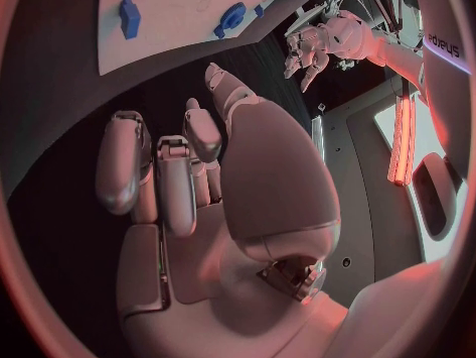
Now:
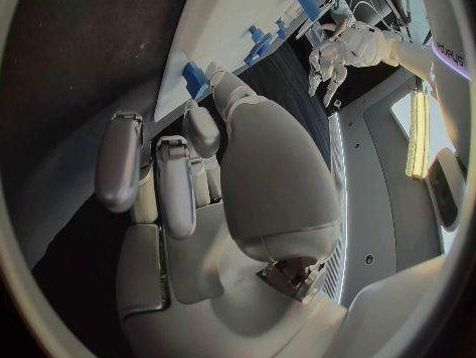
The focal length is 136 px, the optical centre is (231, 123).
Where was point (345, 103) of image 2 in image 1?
[329, 108]
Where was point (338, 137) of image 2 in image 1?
[320, 139]
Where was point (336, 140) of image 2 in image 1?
[318, 142]
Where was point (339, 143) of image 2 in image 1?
[321, 145]
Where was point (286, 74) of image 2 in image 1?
[271, 70]
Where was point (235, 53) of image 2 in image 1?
[196, 13]
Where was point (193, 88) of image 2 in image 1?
[124, 24]
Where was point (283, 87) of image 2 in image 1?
[267, 82]
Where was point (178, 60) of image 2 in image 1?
out of view
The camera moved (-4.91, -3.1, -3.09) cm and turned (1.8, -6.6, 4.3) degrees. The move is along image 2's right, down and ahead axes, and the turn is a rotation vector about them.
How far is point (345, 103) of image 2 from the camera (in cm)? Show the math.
Same point in image 1: (329, 108)
Lens distortion: too large to triangulate
Depth ≈ 251.0 cm
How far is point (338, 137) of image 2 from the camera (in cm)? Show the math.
Same point in image 1: (320, 139)
Lens distortion: too large to triangulate
Depth ≈ 206.9 cm
